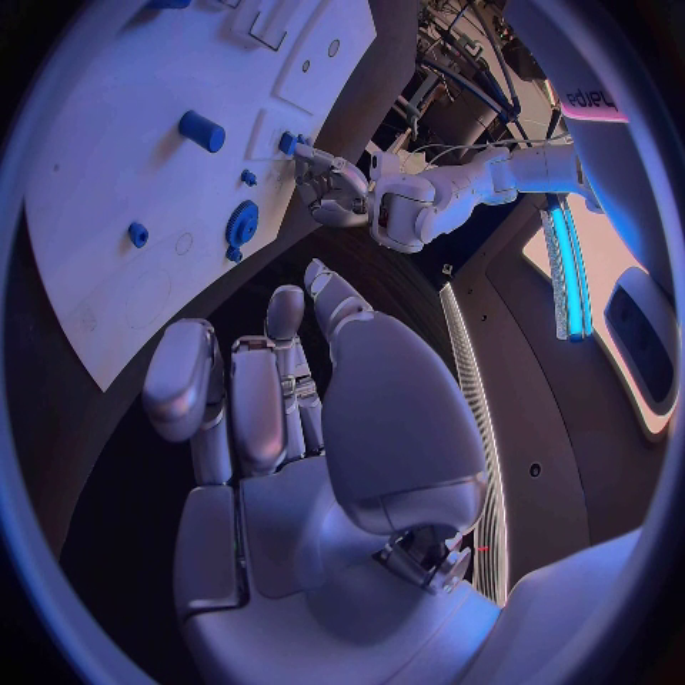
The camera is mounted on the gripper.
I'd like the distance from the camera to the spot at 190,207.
The depth is 14.4 cm.
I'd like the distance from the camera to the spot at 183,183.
The depth is 11.8 cm.
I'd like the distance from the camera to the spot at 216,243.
The depth is 22.2 cm.
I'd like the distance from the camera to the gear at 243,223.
The depth is 23.3 cm.
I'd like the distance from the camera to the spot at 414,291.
The depth is 208.8 cm.
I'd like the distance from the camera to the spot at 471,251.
The depth is 241.7 cm.
